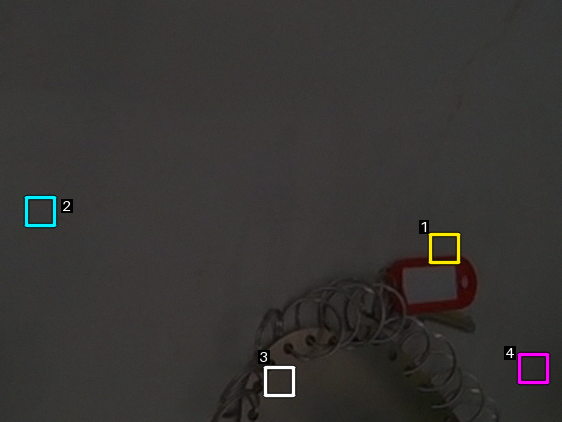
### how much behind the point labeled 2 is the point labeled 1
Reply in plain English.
Compared with the point labeled 2, the point labeled 1 is farther from the lens by 8.7 centimeters.

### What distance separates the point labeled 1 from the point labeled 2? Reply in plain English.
The distance of the point labeled 1 from the point labeled 2 is about 16.7 centimeters.

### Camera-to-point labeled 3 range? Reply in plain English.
The depth of the point labeled 3 is 25.8 centimeters.

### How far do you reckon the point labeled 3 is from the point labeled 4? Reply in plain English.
Going straight from the point labeled 3 to the point labeled 4 covers 13.1 centimeters.

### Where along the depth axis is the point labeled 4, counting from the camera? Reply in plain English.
The camera sees the point labeled 4 at a depth of 32.7 centimeters.

